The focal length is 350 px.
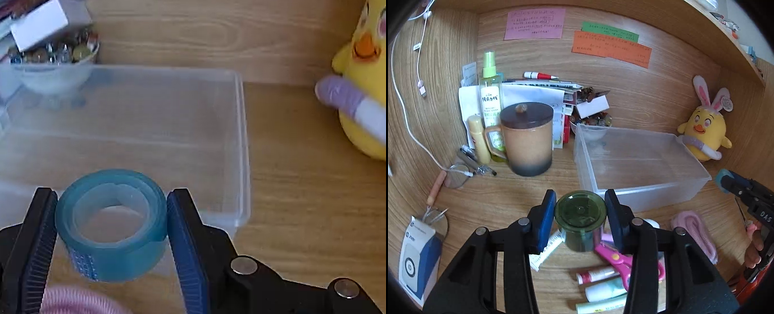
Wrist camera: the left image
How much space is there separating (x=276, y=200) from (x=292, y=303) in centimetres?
21.5

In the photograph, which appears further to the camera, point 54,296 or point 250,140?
point 250,140

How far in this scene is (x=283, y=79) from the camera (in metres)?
0.420

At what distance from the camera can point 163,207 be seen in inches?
4.65

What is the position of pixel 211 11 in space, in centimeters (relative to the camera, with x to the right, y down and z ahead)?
(2.6, -16.3, 37.8)

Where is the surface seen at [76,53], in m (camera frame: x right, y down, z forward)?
(-0.126, -0.113, 0.358)

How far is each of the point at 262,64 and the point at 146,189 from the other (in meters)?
0.328

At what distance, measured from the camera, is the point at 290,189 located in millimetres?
296

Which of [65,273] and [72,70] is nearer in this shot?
[65,273]

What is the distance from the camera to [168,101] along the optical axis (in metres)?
0.316

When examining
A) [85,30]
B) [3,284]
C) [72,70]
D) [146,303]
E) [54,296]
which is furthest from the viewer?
[85,30]

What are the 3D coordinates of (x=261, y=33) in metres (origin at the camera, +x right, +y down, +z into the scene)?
(0.084, -0.138, 0.387)

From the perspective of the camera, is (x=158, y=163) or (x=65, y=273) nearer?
(x=65, y=273)

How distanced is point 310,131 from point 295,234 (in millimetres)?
135

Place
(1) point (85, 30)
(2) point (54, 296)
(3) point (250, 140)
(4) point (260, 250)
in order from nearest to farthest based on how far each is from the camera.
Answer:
(2) point (54, 296)
(4) point (260, 250)
(3) point (250, 140)
(1) point (85, 30)

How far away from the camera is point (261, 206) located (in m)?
0.282

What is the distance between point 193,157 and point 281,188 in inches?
3.36

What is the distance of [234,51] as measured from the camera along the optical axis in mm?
406

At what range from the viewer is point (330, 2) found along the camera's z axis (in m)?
0.350

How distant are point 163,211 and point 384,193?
0.835 feet

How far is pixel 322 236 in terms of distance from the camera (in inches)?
10.14

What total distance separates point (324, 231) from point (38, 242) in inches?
9.15

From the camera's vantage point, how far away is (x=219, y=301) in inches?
2.87
